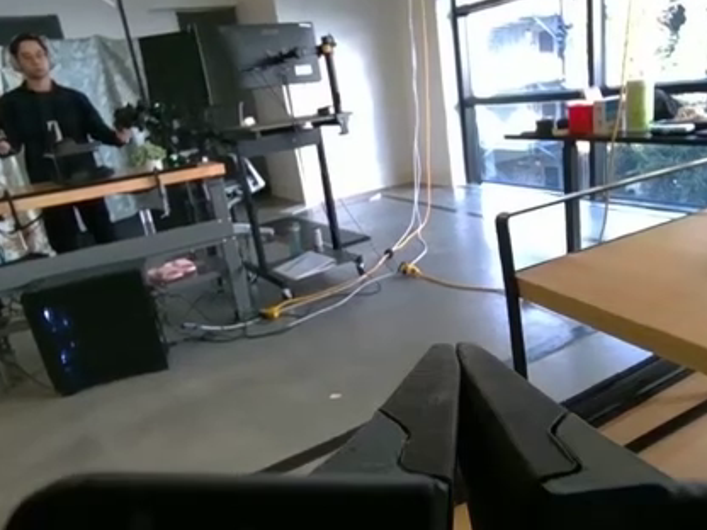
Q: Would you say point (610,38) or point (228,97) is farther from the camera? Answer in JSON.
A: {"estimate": "point (610,38)"}
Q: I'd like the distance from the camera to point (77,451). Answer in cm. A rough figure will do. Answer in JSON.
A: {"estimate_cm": 205}
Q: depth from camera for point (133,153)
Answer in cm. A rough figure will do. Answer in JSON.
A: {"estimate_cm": 283}
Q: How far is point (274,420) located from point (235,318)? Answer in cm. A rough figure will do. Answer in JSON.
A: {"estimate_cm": 102}
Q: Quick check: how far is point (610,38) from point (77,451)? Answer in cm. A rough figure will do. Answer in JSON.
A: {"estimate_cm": 372}
